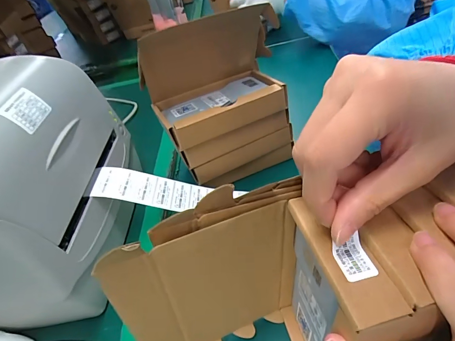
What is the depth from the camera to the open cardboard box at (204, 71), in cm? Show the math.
Edge pixels: (204, 16), (204, 142)
True size across the view ~ 13.4 cm
Apparent size = 142 - 16 = 126 px
Focal length ~ 310 px
Distance = focal length * true size / apparent size = 310 * 13.4 / 126 = 33.0 cm
